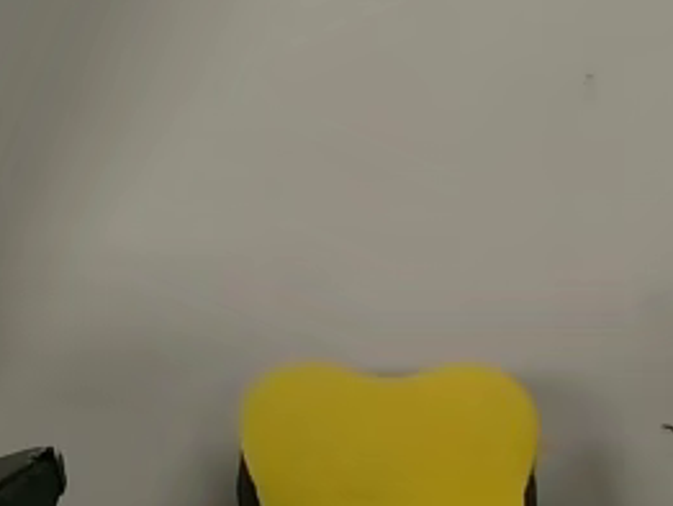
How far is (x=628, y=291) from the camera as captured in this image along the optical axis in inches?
5.35

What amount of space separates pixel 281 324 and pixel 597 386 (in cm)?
4.1

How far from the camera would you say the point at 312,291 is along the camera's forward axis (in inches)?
5.17

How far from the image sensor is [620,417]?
12.8cm

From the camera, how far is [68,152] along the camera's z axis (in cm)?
13.2

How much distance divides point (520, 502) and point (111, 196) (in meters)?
0.064

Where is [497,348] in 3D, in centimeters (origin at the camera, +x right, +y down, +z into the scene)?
(2.1, 1.2, 13.1)

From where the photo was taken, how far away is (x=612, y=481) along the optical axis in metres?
0.125

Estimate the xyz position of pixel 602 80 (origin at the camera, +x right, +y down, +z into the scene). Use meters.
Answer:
(0.037, -0.024, 0.147)

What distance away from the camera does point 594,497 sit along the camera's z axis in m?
0.124

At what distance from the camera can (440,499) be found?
10.9 cm

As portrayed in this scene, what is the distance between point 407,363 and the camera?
0.423 ft

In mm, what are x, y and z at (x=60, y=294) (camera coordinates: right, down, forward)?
(-34, 5, 125)

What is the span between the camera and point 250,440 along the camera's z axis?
0.361 ft
